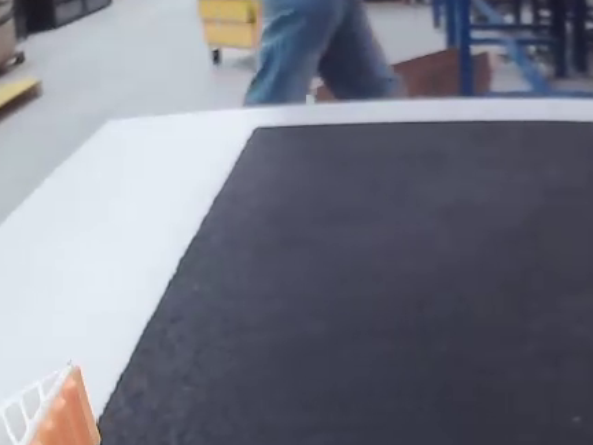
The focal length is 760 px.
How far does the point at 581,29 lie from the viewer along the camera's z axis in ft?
13.08

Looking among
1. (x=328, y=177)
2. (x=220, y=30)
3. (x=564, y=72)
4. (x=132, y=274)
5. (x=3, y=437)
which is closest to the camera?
(x=3, y=437)

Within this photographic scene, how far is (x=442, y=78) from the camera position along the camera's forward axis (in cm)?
308.9

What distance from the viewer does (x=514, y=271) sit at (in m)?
0.57

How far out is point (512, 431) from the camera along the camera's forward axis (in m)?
0.40

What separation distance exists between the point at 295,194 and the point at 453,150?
20.7cm

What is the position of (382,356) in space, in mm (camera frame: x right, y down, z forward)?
(55, 86, 480)

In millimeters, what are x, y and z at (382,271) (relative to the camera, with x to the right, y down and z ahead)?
(67, 38, 589)

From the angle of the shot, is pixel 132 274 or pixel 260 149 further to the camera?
pixel 260 149

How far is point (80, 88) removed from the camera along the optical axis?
4867 millimetres

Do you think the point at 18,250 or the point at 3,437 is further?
the point at 18,250

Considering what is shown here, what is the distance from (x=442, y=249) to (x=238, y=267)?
0.17 metres

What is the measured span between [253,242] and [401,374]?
237 millimetres

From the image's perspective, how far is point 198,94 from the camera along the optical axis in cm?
428.9

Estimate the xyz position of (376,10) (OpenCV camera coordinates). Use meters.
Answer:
(0.683, -1.907, 6.529)

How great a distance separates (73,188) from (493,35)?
13.239 feet

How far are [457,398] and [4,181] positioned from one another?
3188mm

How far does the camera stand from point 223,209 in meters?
0.74

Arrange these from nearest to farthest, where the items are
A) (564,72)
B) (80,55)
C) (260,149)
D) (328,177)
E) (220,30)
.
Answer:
(328,177) → (260,149) → (564,72) → (220,30) → (80,55)

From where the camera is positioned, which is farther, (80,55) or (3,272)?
(80,55)

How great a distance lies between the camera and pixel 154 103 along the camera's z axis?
418.8 centimetres

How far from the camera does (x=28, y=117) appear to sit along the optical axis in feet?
14.18

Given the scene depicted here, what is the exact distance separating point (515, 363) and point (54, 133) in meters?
3.79
